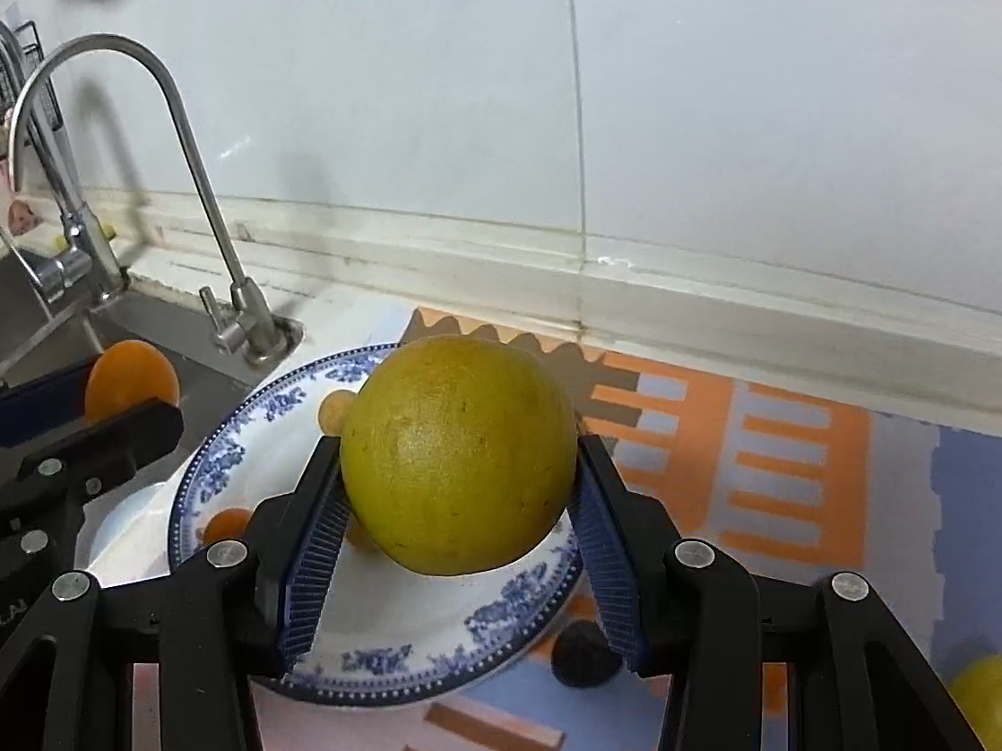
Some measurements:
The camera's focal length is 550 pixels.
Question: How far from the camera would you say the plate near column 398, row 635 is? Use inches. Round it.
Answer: 8

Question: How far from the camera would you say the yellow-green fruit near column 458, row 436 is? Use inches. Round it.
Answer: 4

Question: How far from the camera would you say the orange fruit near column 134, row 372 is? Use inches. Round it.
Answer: 6

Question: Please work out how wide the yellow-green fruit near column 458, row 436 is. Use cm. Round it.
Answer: 4

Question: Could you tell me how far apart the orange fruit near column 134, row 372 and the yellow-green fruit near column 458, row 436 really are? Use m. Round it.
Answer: 0.12

